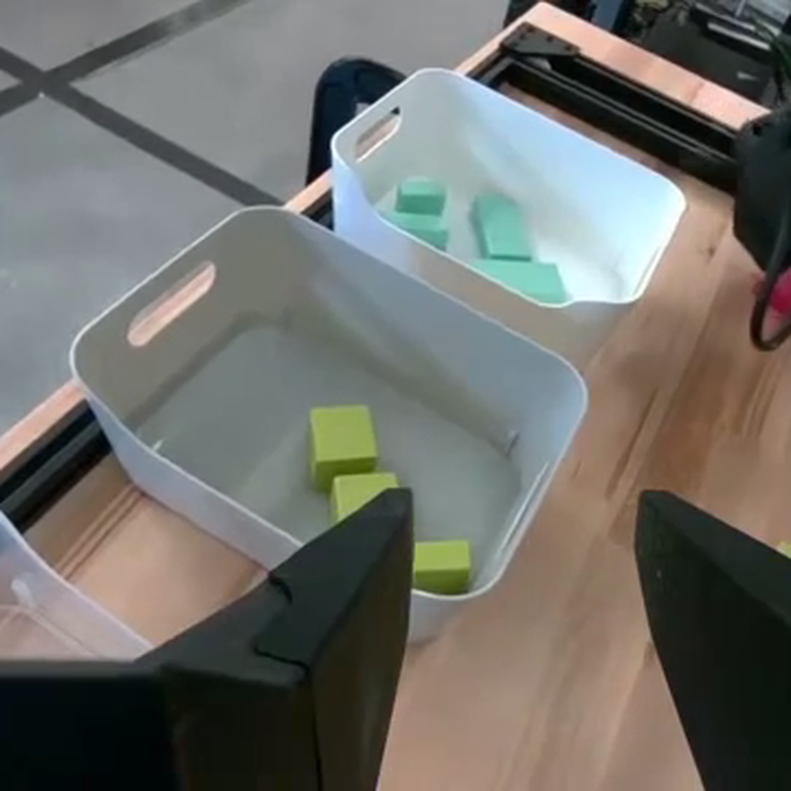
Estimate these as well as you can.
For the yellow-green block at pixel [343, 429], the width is 0.030 meters.
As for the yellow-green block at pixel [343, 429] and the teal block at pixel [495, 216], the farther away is the teal block.
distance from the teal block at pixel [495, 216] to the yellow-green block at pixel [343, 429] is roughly 0.222 meters
